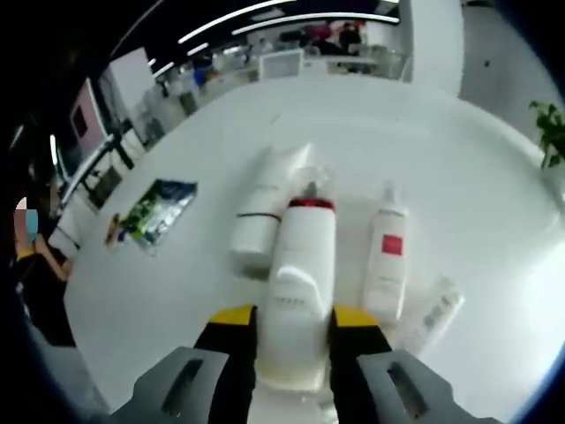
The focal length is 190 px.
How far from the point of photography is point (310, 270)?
0.102 metres

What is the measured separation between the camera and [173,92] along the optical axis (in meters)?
2.067

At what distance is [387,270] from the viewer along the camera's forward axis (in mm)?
106

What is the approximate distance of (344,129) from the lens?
27.8 centimetres

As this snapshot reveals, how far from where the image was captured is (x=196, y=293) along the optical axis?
0.145m

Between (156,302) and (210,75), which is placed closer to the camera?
(156,302)

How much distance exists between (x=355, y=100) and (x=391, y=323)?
47.2 centimetres

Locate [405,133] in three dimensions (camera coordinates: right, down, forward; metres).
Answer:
(0.193, -0.149, 0.255)

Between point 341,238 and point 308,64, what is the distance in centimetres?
221.9

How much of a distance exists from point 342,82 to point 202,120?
50.0 centimetres

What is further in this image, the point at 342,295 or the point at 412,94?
the point at 412,94

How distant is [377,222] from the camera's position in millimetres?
130

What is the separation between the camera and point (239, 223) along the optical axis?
150mm

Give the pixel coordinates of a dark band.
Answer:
[256, 215]

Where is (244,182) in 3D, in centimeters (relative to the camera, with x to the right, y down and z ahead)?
(-6.2, -4.8, 22.7)

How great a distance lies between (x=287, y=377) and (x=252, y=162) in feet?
0.826

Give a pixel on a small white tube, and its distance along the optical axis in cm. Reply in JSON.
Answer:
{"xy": [431, 313], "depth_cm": 10.3}

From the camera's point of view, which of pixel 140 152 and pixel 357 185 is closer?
pixel 357 185

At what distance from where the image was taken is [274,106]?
407 mm

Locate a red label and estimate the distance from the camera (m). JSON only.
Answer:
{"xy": [392, 245], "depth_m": 0.116}

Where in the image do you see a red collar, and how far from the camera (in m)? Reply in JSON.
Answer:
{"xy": [312, 203], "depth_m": 0.133}
